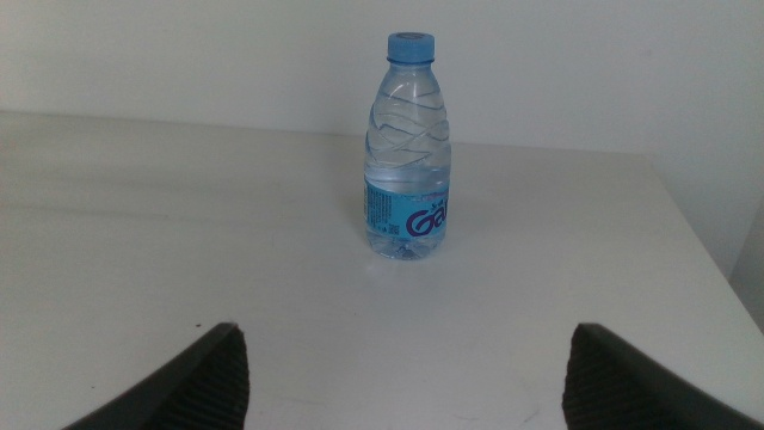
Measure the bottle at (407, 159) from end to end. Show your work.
Real size ≈ 16.6 cm
Edges: (403, 258), (413, 32)
Apparent size = √((413 − 403)² + (258 − 32)²) = 226 px
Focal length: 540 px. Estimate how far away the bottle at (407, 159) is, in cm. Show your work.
Depth = focal length × real size / apparent size = 540 × 16.6 / 226 = 39.7 cm
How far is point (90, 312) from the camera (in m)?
0.368
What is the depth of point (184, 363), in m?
0.095
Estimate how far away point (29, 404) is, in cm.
30.1
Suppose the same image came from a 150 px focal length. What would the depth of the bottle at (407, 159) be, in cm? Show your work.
Depth = focal length × real size / apparent size = 150 × 16.6 / 226 = 11.0 cm
